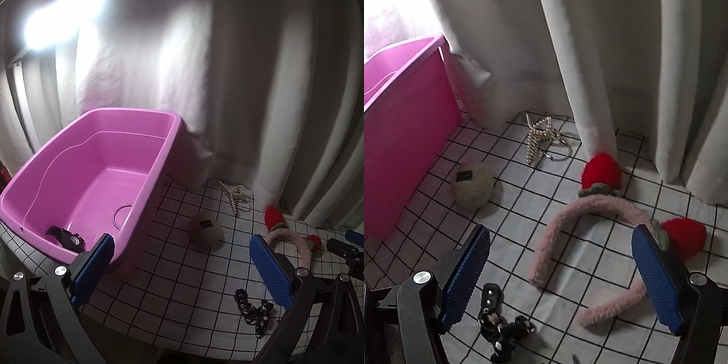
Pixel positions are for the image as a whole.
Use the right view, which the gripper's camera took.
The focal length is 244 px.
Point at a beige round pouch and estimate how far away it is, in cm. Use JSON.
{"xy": [475, 189], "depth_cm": 32.3}
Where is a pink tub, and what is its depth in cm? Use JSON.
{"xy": [374, 156], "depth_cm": 26.7}
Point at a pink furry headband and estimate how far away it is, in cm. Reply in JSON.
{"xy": [591, 242], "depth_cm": 29.8}
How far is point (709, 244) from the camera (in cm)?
27.3
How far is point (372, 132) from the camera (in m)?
0.252
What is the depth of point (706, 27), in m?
0.198
